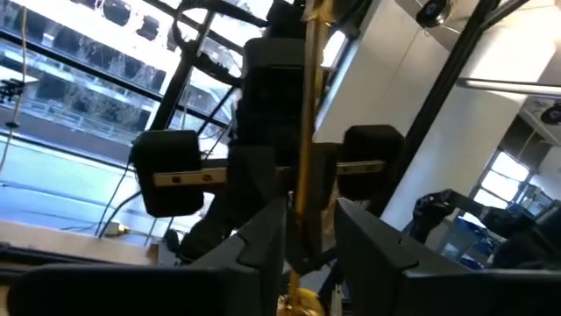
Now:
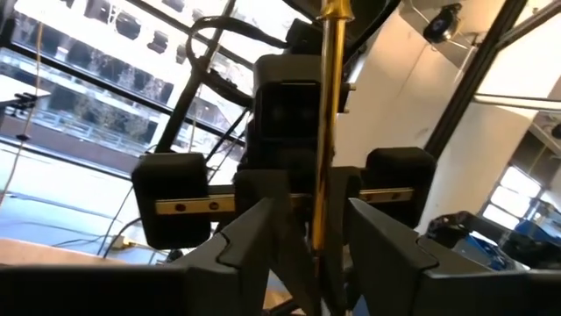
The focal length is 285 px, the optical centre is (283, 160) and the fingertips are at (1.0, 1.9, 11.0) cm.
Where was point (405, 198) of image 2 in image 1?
[377, 170]
